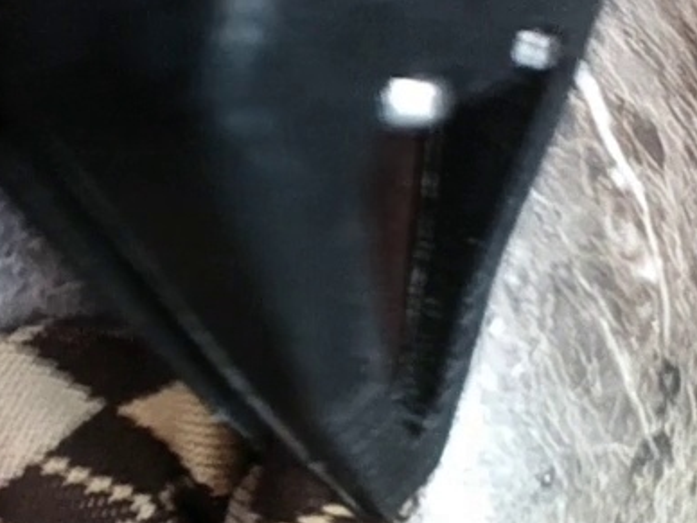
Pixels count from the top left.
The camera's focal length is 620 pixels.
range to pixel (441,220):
7.1 cm
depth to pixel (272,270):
4.1 cm
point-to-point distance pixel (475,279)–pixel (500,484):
6.1 cm
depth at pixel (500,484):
11.4 cm
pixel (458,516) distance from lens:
11.2 cm
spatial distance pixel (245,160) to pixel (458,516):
9.9 cm
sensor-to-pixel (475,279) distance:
7.2 cm
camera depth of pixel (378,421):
6.4 cm
